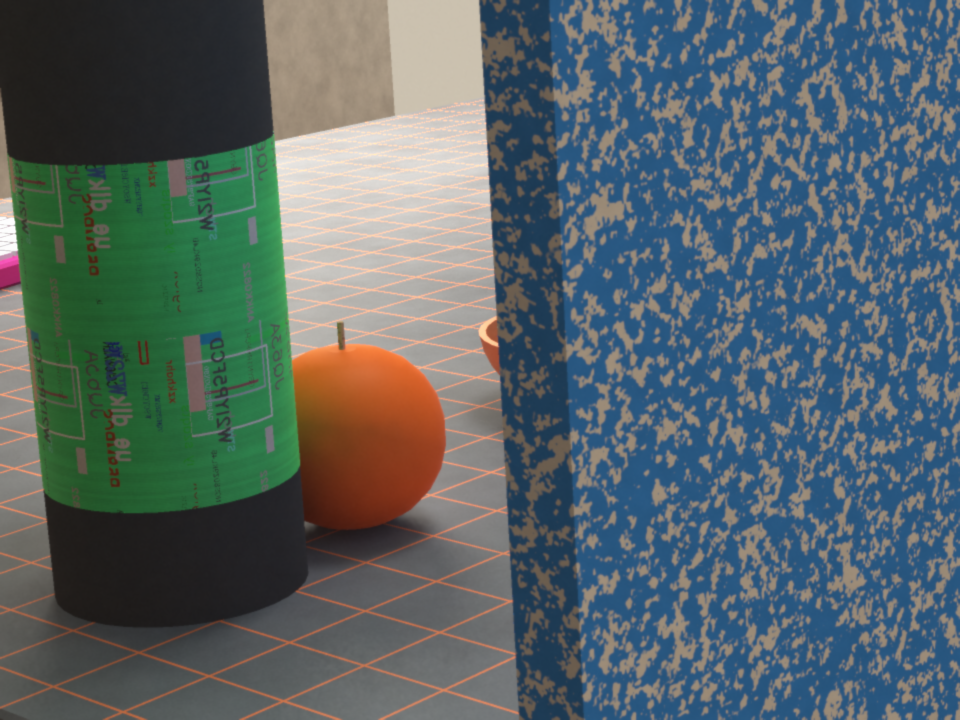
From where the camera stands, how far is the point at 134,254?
0.75 meters

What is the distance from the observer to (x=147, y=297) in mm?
753

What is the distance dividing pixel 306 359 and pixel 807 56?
0.33m

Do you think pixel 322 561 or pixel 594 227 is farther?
pixel 322 561

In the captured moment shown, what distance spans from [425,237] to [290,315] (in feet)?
0.63

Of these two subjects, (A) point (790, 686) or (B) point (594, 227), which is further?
(A) point (790, 686)

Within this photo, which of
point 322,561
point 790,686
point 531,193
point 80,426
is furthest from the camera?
point 322,561

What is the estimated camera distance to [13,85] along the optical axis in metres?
0.75

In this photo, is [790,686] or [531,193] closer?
[531,193]

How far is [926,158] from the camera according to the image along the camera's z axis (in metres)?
0.61

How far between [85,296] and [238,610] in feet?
0.39

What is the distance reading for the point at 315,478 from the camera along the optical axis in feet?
2.75

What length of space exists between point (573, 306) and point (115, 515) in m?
0.30

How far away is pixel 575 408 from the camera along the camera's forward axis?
515 mm

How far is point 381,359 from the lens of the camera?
0.85 meters

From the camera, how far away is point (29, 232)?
76.5 cm

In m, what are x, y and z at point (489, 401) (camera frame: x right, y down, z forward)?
(0.004, 0.018, 1.028)

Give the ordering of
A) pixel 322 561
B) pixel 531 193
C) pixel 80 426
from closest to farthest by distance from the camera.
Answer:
pixel 531 193 → pixel 80 426 → pixel 322 561

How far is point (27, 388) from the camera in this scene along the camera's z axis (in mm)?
1094

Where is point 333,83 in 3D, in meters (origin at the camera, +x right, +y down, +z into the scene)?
(-0.398, -0.752, 6.418)

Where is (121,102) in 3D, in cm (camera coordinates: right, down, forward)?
(-11.2, -8.0, 73.7)

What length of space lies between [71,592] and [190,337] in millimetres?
102

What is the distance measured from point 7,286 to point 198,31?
59.8cm
